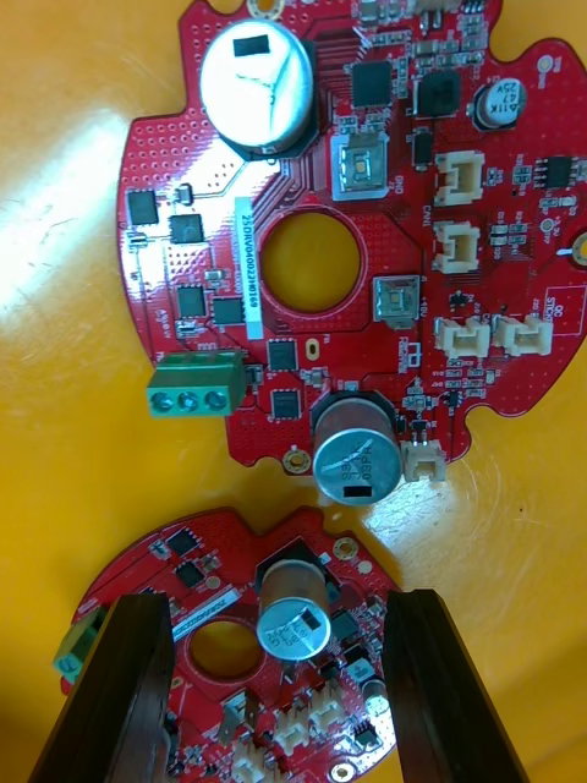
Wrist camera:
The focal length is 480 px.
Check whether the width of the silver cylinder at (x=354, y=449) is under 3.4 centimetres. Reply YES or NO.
YES
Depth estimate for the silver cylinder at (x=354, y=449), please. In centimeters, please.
8.5
